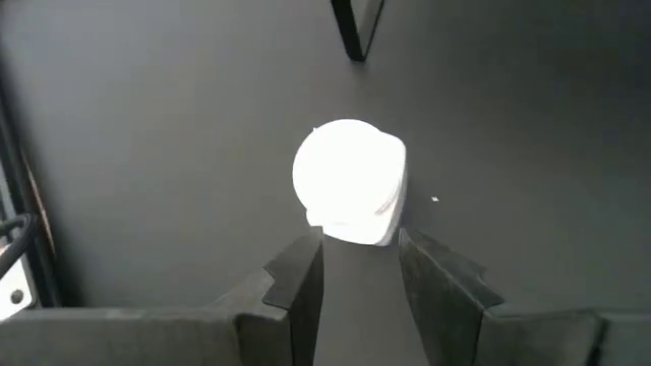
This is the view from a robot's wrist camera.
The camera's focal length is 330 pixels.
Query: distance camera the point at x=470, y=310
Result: It's about 0.061 meters away.
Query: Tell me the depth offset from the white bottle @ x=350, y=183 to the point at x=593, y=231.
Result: It's 0.063 meters farther away.
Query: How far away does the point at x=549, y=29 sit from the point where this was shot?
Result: Maybe 0.197 meters.
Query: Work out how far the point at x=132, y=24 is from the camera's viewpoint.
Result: Around 0.278 meters.
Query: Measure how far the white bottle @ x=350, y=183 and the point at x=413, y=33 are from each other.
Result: I'd say 0.156 meters.
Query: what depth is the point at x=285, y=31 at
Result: 0.242 meters or so.
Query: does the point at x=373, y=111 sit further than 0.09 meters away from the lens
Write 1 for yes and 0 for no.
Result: 1
